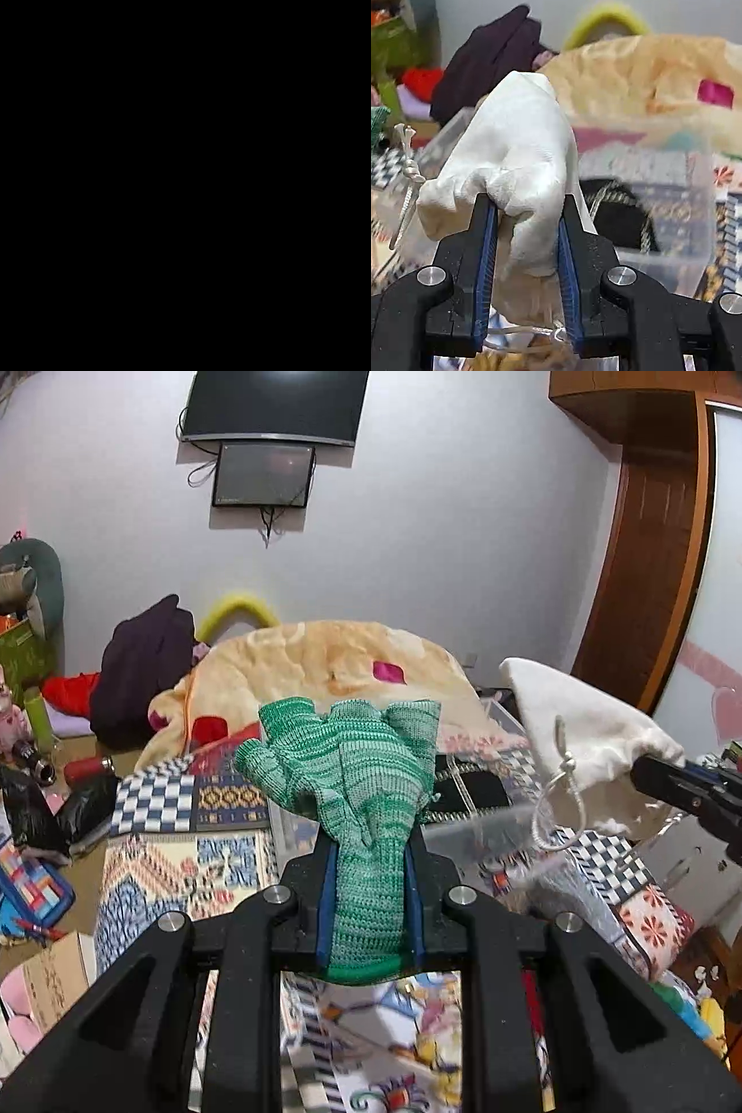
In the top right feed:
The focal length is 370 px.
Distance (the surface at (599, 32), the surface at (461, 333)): 166 centimetres
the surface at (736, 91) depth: 74 centimetres
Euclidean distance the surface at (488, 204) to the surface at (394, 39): 175 centimetres
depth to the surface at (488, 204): 11 centimetres
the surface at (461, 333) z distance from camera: 7 centimetres
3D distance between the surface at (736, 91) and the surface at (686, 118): 19 centimetres
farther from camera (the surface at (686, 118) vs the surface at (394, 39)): The surface at (394, 39)
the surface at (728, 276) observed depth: 28 centimetres
